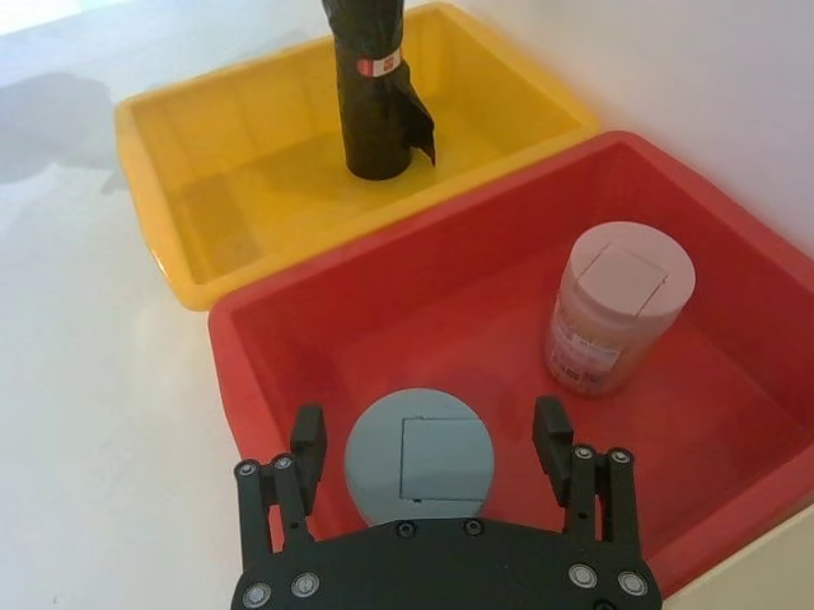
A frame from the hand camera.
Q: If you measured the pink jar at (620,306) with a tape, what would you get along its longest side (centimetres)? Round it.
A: 8
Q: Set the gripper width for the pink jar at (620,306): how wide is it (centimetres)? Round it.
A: 5
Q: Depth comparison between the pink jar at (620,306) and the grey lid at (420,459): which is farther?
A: pink jar
